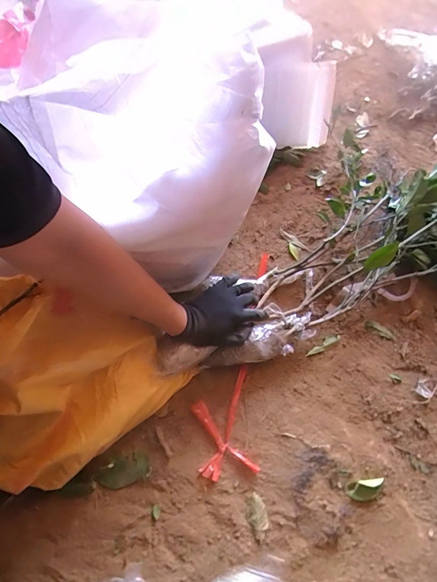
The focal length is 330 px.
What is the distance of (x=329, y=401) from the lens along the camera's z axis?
58.6 centimetres

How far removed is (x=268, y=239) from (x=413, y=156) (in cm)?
43.0

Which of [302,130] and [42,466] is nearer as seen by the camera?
[42,466]

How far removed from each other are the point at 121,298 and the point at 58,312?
0.419 feet

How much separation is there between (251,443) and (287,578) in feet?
0.618

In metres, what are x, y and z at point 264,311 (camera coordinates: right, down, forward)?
(0.082, 0.037, 0.589)

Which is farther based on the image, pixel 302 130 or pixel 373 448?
pixel 302 130

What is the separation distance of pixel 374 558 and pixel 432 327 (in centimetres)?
41.0

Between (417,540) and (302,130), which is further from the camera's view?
(302,130)

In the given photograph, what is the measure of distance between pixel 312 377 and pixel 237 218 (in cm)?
32.2

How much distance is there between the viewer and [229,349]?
56.4cm

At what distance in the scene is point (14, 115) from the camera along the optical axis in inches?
9.67

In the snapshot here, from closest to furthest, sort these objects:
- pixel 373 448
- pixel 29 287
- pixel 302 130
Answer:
pixel 29 287 < pixel 373 448 < pixel 302 130

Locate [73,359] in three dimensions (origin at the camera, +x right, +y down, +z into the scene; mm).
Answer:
(-193, 92, 439)

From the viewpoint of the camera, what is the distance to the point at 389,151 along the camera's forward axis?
0.798 meters

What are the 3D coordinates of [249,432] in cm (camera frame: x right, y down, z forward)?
(5.4, 24.3, 56.2)

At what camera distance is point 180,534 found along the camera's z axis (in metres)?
0.499

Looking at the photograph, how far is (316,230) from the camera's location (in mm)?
714

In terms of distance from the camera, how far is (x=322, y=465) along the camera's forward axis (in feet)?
1.773

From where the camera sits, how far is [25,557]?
46.6 cm

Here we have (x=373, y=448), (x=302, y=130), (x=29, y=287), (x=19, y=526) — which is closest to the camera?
(x=29, y=287)

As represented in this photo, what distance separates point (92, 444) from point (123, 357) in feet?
0.405

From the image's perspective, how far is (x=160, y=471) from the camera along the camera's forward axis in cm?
52.2
